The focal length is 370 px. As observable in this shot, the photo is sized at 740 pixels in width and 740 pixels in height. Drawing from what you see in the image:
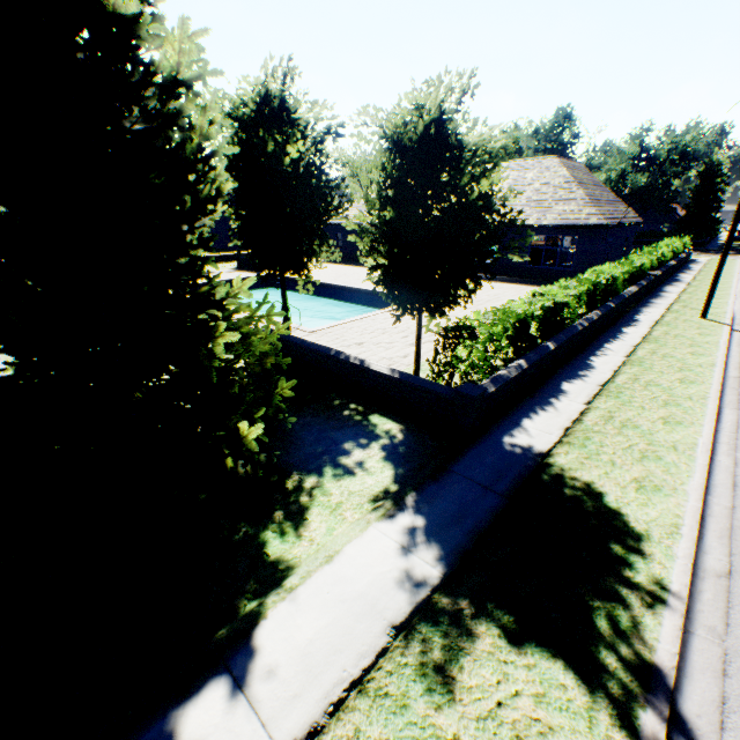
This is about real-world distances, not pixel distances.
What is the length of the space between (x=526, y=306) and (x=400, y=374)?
4620mm

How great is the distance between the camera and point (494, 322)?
8.82 m

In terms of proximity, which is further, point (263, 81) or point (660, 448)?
point (263, 81)

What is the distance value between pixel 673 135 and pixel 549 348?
54603 mm

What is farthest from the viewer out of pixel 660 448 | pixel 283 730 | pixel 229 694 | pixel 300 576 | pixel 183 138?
pixel 660 448

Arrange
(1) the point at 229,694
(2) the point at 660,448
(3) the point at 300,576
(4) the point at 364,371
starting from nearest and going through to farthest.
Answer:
(1) the point at 229,694, (3) the point at 300,576, (2) the point at 660,448, (4) the point at 364,371

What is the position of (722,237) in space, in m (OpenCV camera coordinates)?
(58.97, -22.17, 61.97)

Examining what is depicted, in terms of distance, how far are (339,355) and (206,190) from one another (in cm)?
515

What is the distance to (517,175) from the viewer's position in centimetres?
2706

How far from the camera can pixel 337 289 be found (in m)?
23.8

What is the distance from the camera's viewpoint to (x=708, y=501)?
5.65m

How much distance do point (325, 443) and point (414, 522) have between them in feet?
8.48

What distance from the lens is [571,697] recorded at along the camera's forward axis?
10.7ft

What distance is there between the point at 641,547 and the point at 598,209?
2364cm

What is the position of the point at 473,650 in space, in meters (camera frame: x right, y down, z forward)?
(1.02, 2.76, 3.64)

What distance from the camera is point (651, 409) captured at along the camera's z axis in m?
8.05

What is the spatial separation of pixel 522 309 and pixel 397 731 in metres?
8.97

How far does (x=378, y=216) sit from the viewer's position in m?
7.55

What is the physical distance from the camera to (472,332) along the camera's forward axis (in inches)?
308

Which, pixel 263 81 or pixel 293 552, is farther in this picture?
pixel 263 81

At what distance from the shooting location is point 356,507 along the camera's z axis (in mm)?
5598

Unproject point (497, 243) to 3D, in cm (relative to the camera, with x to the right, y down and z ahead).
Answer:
(254, -252, 737)

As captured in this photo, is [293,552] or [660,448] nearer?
[293,552]
